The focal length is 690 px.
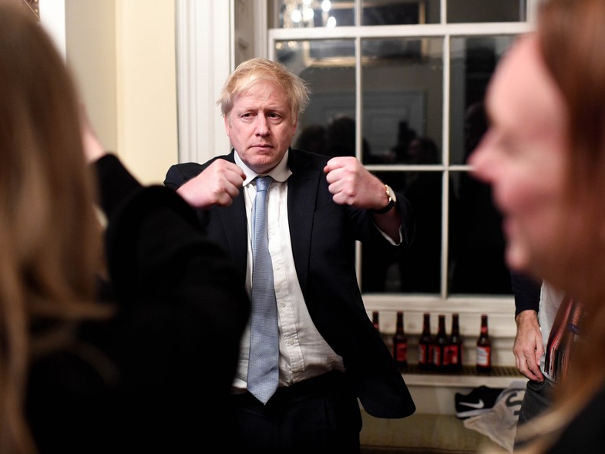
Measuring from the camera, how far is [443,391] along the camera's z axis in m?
2.76

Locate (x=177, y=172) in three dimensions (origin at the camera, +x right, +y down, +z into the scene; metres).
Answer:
(-0.32, -0.14, 1.77)

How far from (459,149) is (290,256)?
1.48 m

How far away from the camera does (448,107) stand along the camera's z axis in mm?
2908

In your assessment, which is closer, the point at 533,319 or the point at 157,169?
the point at 533,319

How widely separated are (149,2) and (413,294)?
1577 millimetres

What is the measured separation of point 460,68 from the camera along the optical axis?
2.91m

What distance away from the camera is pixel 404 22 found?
114 inches

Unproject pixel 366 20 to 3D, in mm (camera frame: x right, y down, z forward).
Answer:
(267, -862, 2899)

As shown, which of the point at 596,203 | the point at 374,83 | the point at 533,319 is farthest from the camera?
the point at 374,83

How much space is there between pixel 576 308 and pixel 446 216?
147cm

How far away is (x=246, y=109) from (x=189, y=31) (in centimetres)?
88

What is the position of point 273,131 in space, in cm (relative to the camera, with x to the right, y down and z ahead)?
(-7, -24, 173)

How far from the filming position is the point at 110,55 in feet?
7.93

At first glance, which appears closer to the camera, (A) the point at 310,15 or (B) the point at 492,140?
(B) the point at 492,140

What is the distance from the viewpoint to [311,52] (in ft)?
9.61

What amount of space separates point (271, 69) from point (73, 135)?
1185 millimetres

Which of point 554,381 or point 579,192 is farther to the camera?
point 554,381

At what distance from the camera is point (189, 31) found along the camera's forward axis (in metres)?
2.47

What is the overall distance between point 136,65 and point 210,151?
403 mm

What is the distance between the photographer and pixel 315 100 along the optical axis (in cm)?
294

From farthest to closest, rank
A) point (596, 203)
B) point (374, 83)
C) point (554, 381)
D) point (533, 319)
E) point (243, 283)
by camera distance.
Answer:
point (374, 83) → point (533, 319) → point (554, 381) → point (243, 283) → point (596, 203)

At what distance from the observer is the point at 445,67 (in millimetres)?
2887
